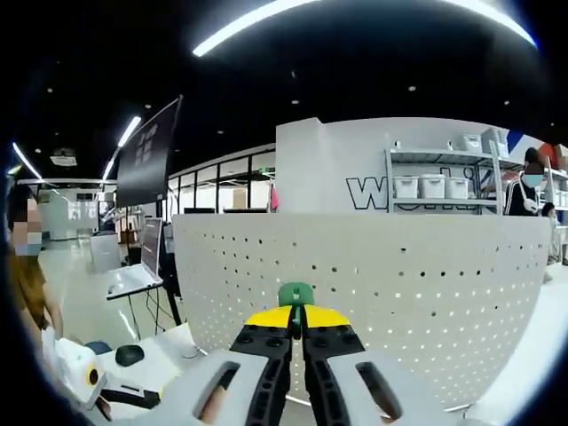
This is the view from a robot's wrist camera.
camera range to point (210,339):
336 millimetres.
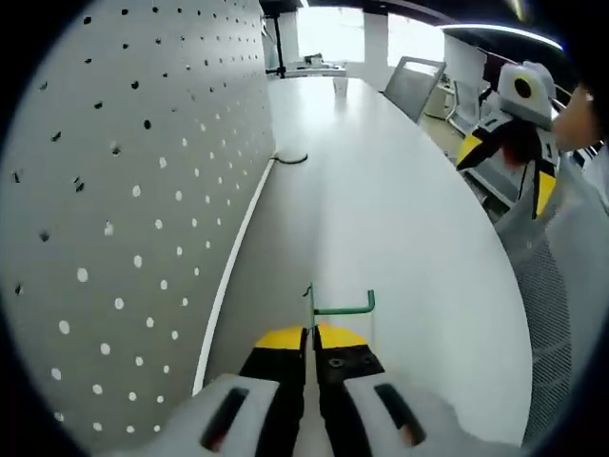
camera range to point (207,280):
152 millimetres.
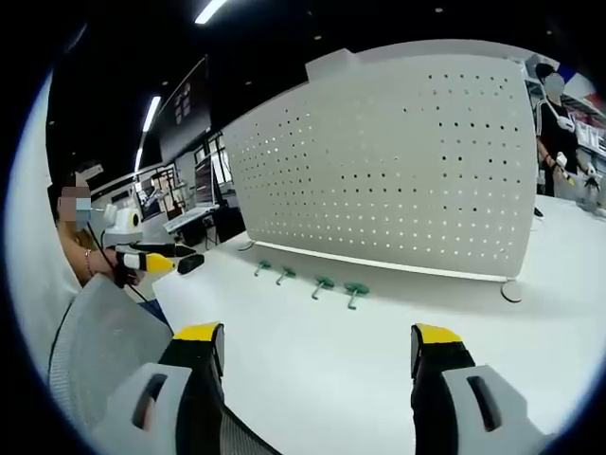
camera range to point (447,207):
264 millimetres.
